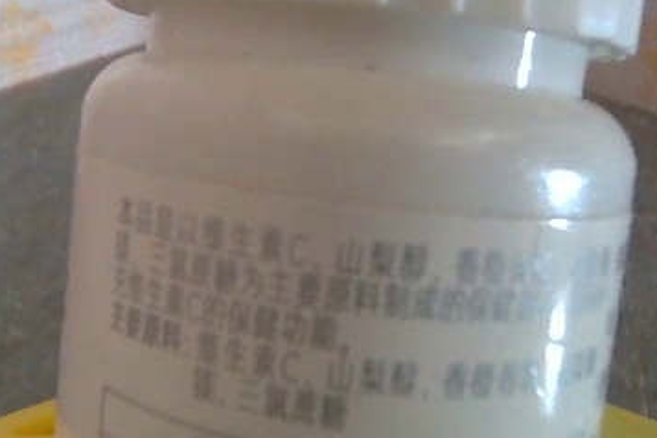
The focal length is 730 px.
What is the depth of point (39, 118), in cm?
49.6
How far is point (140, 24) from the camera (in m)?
0.618
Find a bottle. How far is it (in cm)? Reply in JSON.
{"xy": [339, 254], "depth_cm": 4.8}
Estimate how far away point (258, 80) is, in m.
0.051
